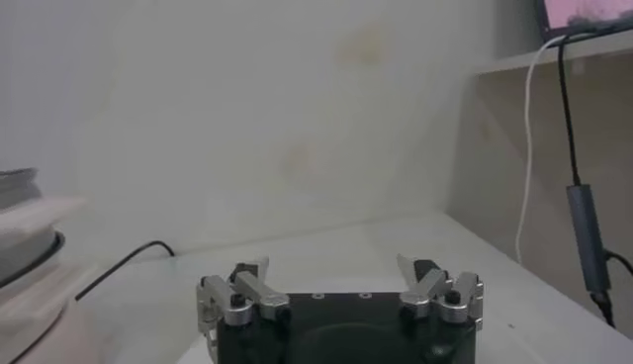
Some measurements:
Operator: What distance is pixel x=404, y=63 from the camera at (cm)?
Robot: 55.5 centimeters
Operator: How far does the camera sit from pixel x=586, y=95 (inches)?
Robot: 23.2 inches
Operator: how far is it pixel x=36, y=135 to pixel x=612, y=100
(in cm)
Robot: 99.9 centimeters
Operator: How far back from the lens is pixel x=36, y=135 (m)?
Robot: 0.532 meters
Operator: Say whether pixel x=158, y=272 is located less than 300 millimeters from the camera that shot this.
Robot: no
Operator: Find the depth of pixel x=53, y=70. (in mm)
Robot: 508 millimeters
